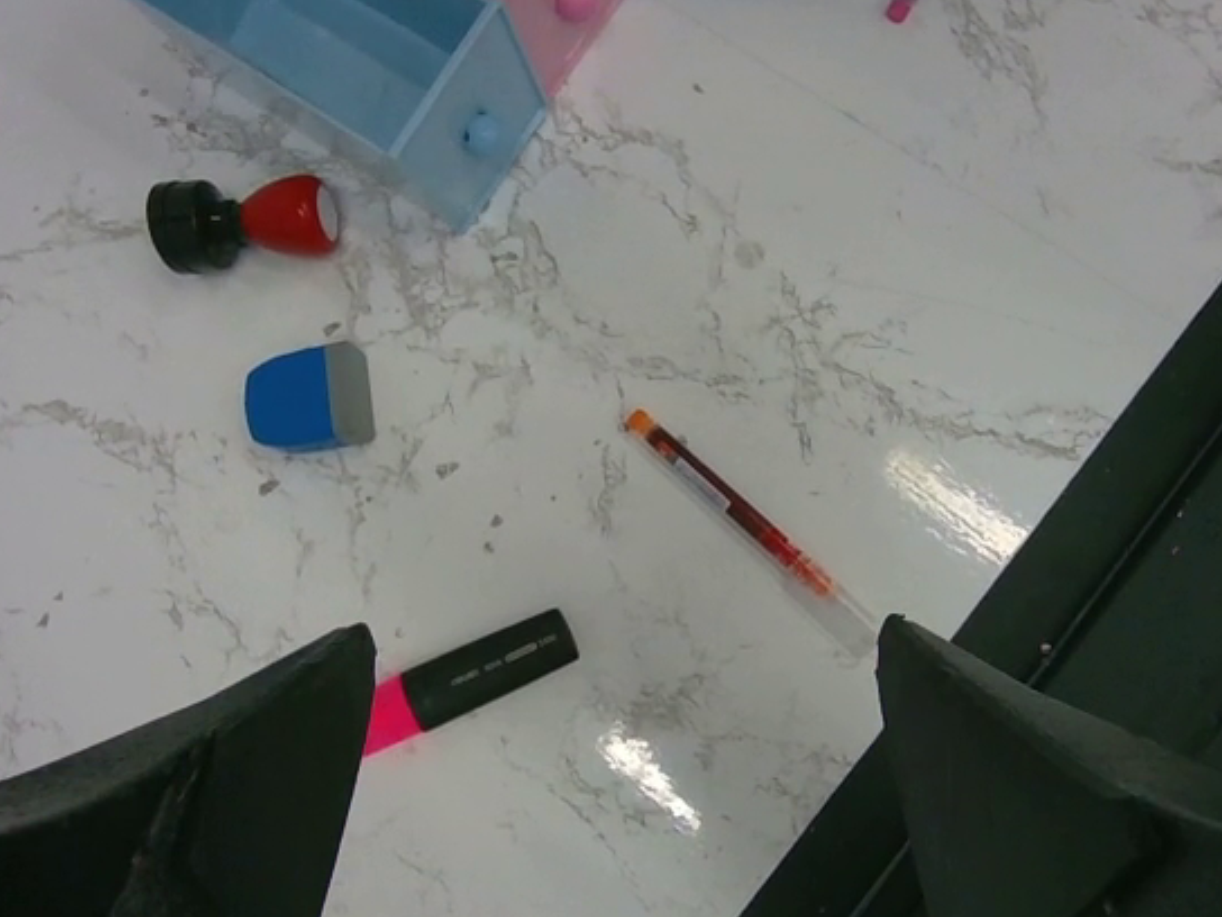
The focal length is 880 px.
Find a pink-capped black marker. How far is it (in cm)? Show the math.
Pixel: (479, 673)
Endpoints: (450, 652), (474, 709)
Size in pixels = √((474 - 450)² + (709 - 652)²) = 62 px
Actual size ≈ 2.6 cm
Distance = focal length · actual size / size in pixels = 880 · 2.6 / 62 = 36.9 cm
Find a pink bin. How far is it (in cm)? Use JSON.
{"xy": [560, 21], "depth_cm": 38.0}
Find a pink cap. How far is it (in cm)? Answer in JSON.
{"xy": [389, 720], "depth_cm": 36.9}
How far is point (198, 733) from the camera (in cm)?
9.5
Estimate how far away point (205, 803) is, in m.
0.091
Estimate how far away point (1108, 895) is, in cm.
7.7
